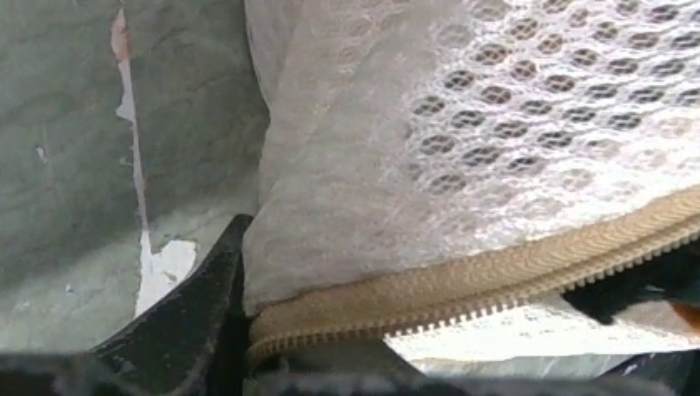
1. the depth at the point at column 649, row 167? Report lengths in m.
The point at column 649, row 167 sits about 0.08 meters away.
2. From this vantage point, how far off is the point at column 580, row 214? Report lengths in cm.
8 centimeters or so.
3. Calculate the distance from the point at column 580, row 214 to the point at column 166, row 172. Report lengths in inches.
About 4 inches, straight-line.
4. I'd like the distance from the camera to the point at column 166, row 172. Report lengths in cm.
Around 16 centimeters.
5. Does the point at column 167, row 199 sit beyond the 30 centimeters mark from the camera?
no
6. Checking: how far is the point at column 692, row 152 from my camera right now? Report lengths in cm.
It's about 8 centimeters away.
